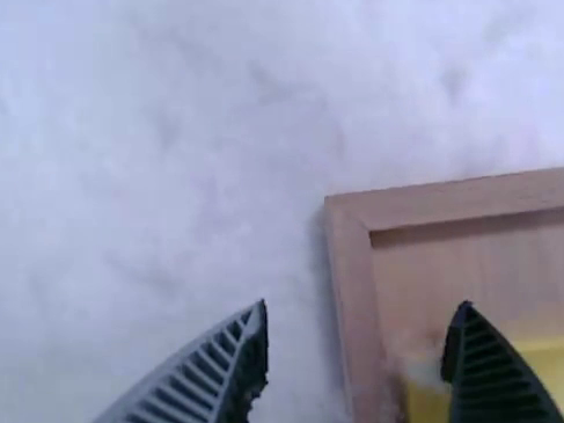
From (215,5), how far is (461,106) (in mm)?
72

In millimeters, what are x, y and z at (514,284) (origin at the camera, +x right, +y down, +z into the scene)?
(61, 19, 134)

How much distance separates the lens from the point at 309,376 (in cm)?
13.0

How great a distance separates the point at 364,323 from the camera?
13.1 cm

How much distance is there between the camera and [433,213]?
0.136 meters

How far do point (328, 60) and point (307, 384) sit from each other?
0.085 metres

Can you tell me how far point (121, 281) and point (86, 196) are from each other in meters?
0.024

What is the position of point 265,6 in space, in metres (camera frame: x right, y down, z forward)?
(-0.004, -0.056, 0.145)

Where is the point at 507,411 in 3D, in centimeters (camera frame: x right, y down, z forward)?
(4.0, 3.5, 9.1)

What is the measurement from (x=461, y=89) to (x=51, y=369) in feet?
0.421

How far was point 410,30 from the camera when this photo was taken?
0.145m

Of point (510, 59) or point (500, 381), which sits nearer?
point (500, 381)

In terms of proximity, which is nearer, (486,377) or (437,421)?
(486,377)

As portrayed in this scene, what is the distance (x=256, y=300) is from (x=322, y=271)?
1.9 centimetres

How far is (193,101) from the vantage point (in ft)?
0.460

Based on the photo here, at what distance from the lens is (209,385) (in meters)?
0.098

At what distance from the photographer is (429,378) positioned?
0.130 meters

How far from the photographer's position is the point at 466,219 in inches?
5.38

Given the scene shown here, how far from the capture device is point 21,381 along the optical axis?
0.129m

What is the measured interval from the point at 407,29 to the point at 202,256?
3.27 inches

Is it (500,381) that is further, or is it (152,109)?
(152,109)
